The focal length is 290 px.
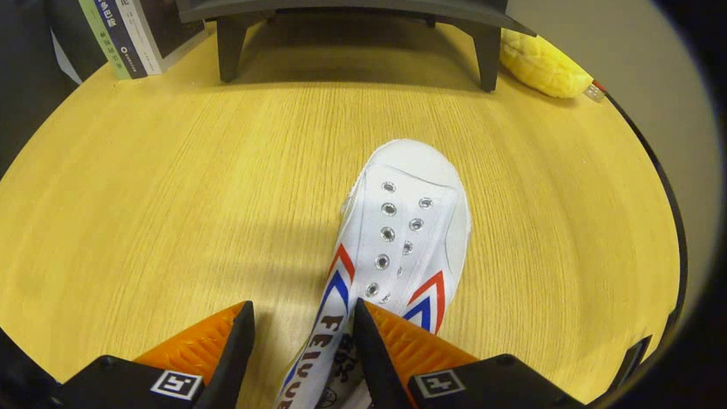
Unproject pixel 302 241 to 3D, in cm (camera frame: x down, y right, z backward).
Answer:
(3.0, -4.3, -19.7)

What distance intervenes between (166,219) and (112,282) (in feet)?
0.27

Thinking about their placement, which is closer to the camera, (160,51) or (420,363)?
(420,363)

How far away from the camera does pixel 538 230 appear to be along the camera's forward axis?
0.21m

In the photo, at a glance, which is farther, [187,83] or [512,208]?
[187,83]

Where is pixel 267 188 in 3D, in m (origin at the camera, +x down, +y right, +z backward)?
(-0.014, -0.076, -0.218)

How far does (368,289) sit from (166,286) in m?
0.15

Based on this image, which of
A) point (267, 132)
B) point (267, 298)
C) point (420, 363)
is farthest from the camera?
point (267, 132)

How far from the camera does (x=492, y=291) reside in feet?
0.60

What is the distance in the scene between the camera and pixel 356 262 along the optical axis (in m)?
0.15

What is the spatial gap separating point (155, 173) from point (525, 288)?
1.111ft

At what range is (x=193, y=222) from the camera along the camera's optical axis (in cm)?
19.7

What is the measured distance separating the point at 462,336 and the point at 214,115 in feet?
1.06

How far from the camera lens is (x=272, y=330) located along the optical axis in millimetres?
163

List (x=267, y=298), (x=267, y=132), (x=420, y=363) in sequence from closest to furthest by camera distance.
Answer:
(x=420, y=363) → (x=267, y=298) → (x=267, y=132)

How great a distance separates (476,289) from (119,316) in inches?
10.71

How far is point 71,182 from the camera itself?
0.20 m

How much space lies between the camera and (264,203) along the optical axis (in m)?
0.21

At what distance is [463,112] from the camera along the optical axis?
0.28 m

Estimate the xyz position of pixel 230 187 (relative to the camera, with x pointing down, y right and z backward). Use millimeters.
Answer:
(-15, -109, -217)

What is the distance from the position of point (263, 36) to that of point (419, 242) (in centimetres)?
44.8

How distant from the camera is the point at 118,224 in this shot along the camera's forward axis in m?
0.19
